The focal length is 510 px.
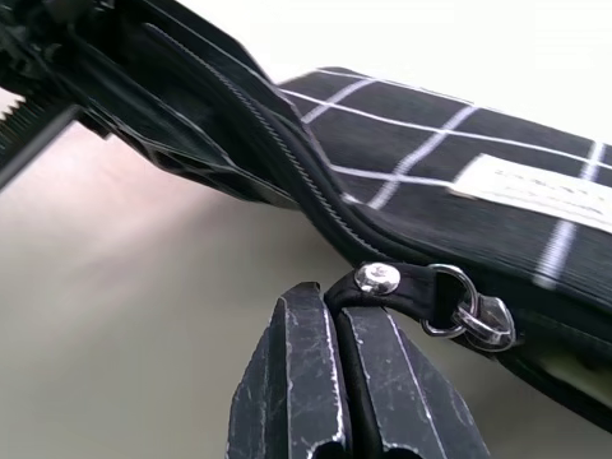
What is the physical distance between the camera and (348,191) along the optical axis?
0.387 feet

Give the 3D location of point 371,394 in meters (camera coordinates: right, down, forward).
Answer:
(0.008, 0.021, 0.064)

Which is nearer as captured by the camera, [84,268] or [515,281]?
[515,281]

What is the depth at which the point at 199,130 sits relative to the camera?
119mm

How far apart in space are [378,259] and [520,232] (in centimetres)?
3.2

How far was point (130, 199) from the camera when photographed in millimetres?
180

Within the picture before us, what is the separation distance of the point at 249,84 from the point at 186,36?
22 millimetres

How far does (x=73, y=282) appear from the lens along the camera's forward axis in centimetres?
16.3

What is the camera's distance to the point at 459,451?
0.193ft

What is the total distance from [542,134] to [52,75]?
0.137 metres

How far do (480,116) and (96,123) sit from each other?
116 mm

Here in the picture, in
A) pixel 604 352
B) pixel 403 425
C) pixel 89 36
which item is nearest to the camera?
pixel 403 425

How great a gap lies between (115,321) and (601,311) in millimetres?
129

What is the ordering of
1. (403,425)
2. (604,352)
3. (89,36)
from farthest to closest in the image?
(89,36) > (604,352) > (403,425)

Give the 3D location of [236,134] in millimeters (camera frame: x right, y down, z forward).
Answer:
(-16, -21, 112)

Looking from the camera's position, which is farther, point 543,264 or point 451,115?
point 451,115

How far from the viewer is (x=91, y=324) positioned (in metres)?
0.154

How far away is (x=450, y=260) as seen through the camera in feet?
0.313

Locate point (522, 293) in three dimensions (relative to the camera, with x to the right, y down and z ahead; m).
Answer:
(0.039, 0.012, 0.092)

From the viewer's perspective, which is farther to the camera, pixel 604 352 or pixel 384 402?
pixel 604 352

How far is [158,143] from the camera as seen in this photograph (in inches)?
4.79

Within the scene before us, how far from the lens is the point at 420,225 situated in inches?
4.20

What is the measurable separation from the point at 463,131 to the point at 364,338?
9.5cm
